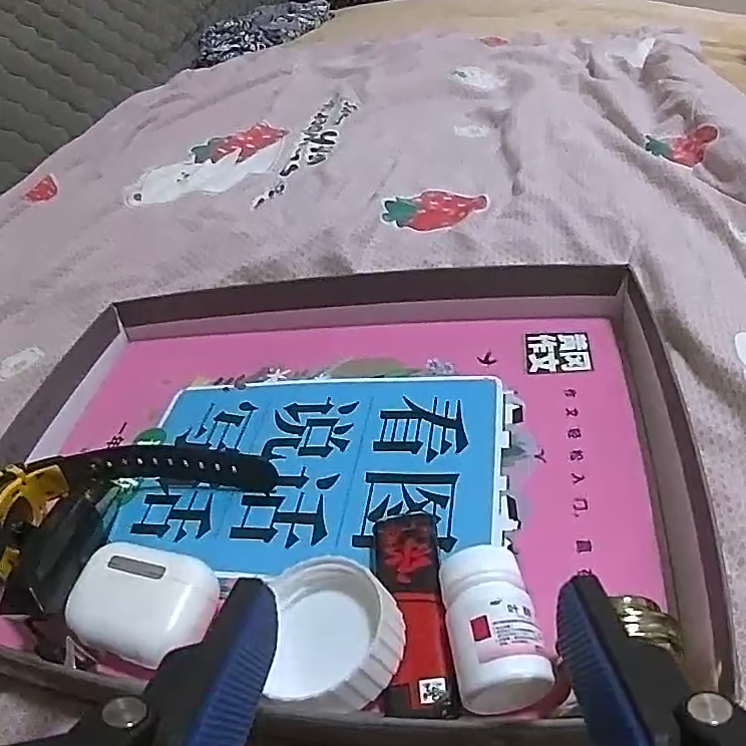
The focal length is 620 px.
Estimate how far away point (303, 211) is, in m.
0.430
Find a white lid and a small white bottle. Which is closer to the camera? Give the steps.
White lid: pixel (340, 629), depth ~ 18.3 cm
Small white bottle: pixel (496, 642), depth ~ 16.1 cm
Compare the depths: 16.1 < 18.3
Answer: small white bottle
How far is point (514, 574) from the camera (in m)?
0.182
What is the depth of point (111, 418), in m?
0.302
